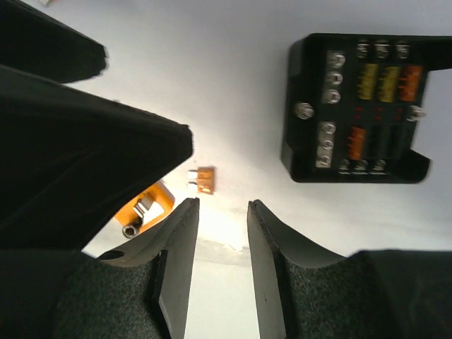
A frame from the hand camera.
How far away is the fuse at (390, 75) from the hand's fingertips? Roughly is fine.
5 inches.

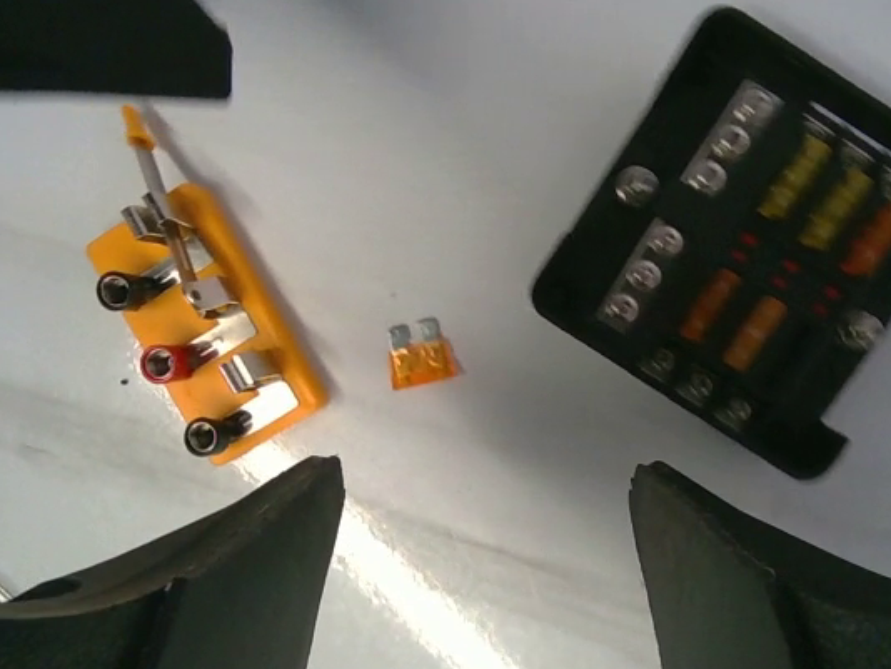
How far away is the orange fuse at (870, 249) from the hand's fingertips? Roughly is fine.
4 inches.

